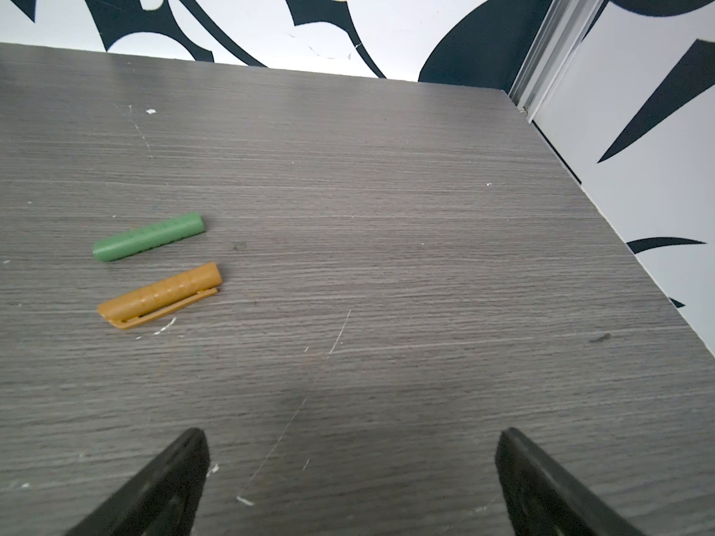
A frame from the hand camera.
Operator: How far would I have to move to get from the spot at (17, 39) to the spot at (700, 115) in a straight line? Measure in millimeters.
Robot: 691 millimetres
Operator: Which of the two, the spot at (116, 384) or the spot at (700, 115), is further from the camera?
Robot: the spot at (700, 115)
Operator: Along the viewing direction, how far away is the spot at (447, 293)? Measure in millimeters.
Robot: 198 millimetres
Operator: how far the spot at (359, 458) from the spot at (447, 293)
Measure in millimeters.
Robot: 107 millimetres
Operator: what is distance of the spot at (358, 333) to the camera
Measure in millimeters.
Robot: 172 millimetres
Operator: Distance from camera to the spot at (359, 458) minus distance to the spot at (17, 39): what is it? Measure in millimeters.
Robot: -202 millimetres
